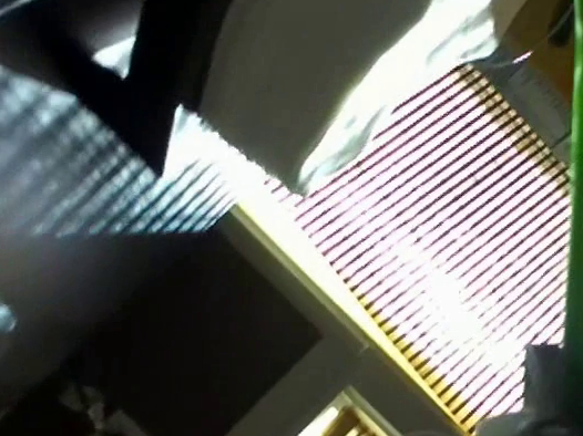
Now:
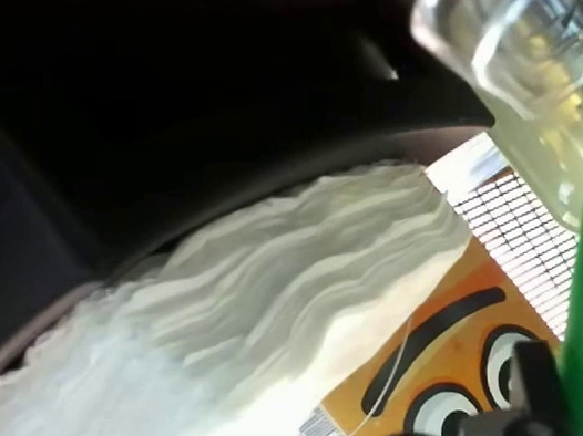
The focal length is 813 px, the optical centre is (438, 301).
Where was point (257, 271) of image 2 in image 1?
out of view
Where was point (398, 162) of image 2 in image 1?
out of view
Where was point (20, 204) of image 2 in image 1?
out of view
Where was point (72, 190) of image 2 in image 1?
out of view
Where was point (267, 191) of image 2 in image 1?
out of view
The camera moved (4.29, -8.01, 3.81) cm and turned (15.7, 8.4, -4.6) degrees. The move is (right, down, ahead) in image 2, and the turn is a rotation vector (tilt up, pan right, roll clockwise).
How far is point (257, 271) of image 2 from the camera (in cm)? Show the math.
In image 1: out of view, so can't triangulate
Depth by eye ≈ 23.0 cm
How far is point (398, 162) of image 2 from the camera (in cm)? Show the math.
In image 1: out of view, so can't triangulate
Depth by eye ≈ 32.0 cm
